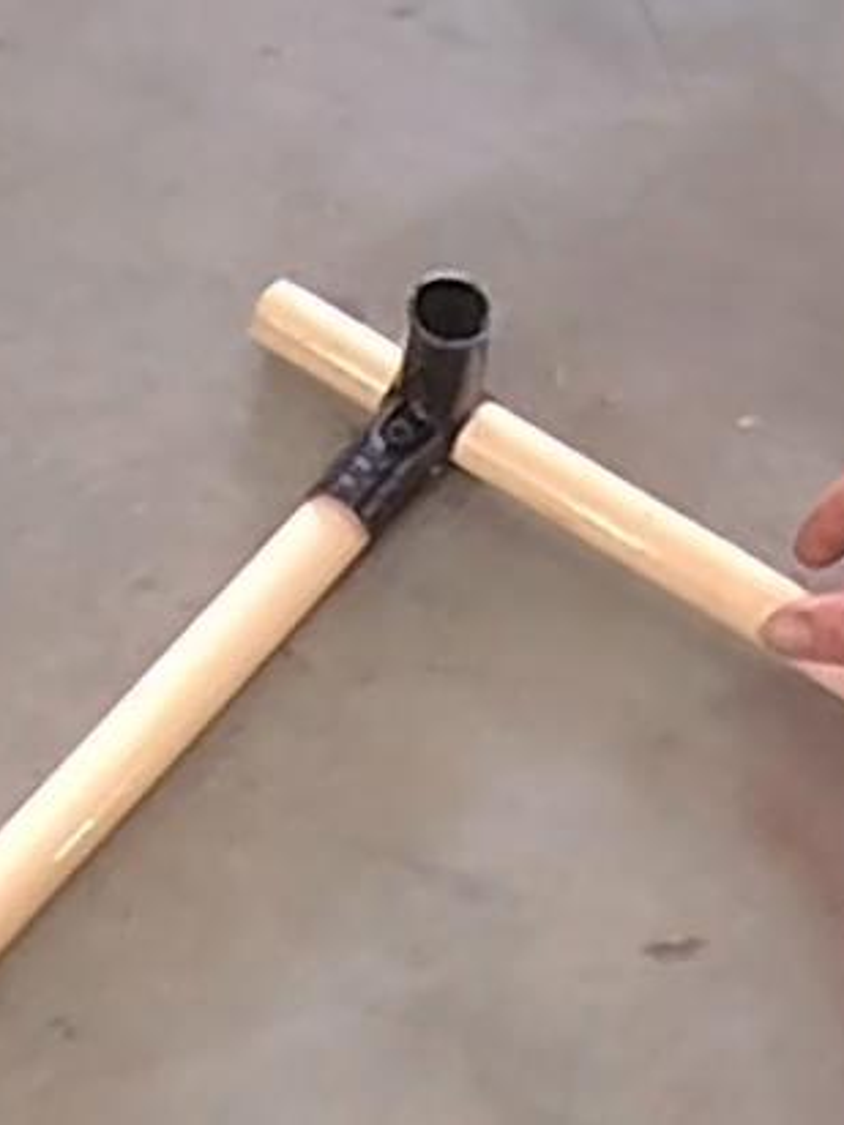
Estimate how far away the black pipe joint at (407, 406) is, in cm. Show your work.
Edge pixels: (478, 283), (358, 520)
Physical size ≈ 10.0 cm
Size in pixels = √((478 − 358)² + (520 − 283)²) = 266 px
Focal length ≈ 1760 px
Distance = focal length × physical size / size in pixels = 1760 × 10.0 / 266 = 66.2 cm
